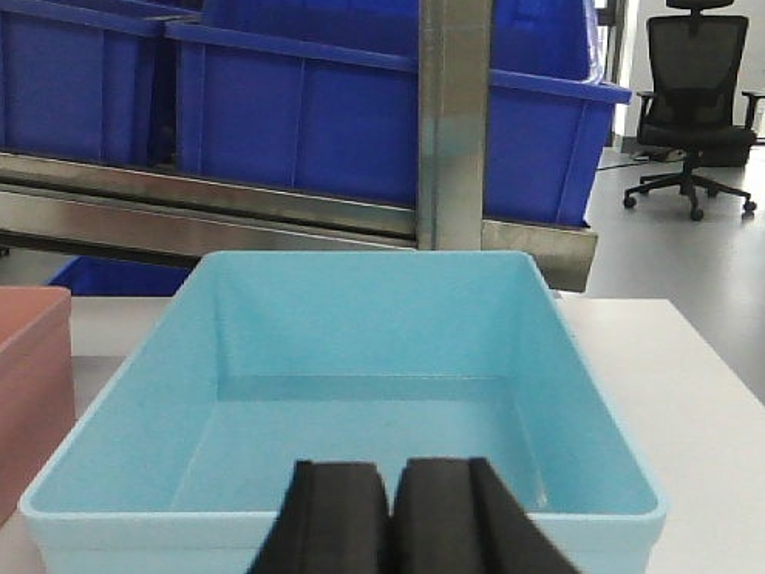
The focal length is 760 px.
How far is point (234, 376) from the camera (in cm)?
57.1
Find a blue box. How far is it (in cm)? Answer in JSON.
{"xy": [387, 359], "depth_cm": 56.7}
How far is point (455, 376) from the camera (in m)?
0.568
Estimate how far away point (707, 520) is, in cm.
44.5
